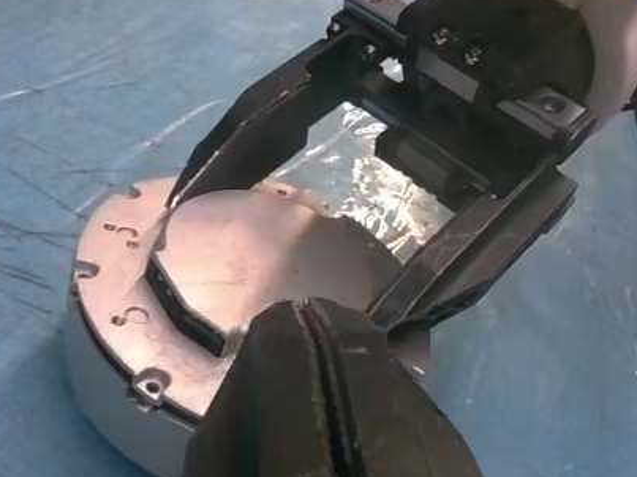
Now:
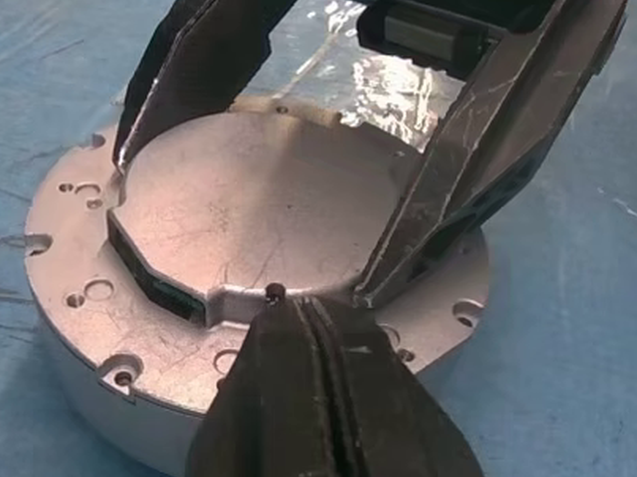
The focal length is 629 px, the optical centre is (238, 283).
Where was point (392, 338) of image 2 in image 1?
hidden
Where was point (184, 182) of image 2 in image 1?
[200, 229]
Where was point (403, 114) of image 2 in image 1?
[385, 211]
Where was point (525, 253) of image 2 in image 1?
[452, 347]
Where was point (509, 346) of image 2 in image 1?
hidden
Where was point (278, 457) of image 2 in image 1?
on the gripper
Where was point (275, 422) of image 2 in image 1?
on the gripper
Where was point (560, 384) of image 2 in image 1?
hidden
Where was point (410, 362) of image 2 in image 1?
hidden
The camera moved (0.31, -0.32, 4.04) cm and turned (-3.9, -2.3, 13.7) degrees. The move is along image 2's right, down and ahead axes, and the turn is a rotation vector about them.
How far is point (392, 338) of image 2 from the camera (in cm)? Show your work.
Match in image 1: hidden, so can't triangulate
Depth ≈ 11.3 cm
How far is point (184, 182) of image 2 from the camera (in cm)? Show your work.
Match in image 1: (200, 229)
Lens distortion: small
With the camera's turn undone = (200, 229) rotated by (3.9, 2.3, -13.7) degrees = (208, 194)
Shift in x = 208 − 184 = 24 px
Pixels from centre = 208 − 238 = -30 px
Depth = (focal length × move right − pixels from centre × move ahead) / shift = (629 × 0.31 − (-30) × 4.04) / 24 = (194.99 − (-121.2)) / 24 = 316.19 / 24 = 13.2 cm
